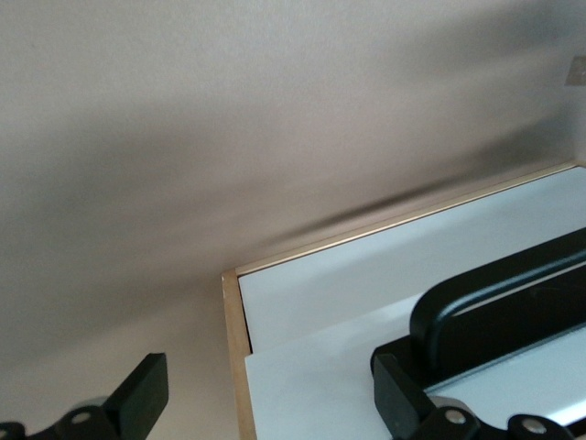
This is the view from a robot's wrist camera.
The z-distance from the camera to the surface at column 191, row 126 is 232 millimeters.
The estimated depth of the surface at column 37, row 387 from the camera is 283 millimeters.
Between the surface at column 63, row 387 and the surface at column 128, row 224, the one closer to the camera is the surface at column 128, row 224.
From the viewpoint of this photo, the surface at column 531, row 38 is 271 millimeters away.
